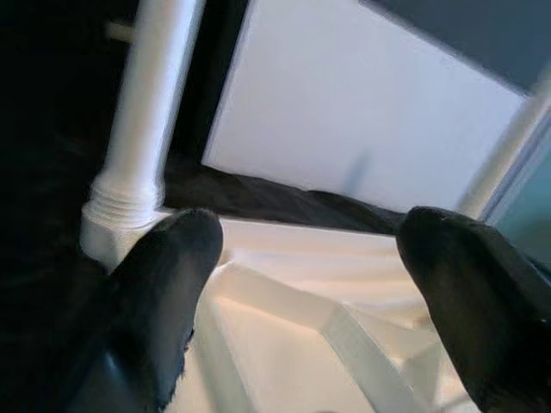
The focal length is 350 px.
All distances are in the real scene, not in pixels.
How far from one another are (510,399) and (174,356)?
64mm

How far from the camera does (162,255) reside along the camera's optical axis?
69 millimetres

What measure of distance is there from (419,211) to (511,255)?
2.8 centimetres

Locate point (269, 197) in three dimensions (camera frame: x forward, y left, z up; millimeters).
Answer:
(648, 20, 15)

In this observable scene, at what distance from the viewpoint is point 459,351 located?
0.073m

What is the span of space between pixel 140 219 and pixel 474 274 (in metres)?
0.264

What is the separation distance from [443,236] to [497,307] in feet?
0.069

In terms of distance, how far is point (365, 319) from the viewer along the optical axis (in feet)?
0.901

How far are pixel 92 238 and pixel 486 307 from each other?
0.282 meters

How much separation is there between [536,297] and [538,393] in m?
0.016

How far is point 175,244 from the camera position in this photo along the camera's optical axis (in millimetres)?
73

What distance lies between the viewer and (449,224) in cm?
8.0

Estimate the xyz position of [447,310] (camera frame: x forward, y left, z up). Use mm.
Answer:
(78, -38, -23)

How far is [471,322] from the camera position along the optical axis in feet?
0.228

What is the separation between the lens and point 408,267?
99mm

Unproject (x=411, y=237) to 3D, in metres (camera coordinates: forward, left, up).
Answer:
(0.096, -0.036, -0.009)

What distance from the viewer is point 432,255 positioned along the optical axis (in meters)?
0.085

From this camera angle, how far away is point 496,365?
6.4cm
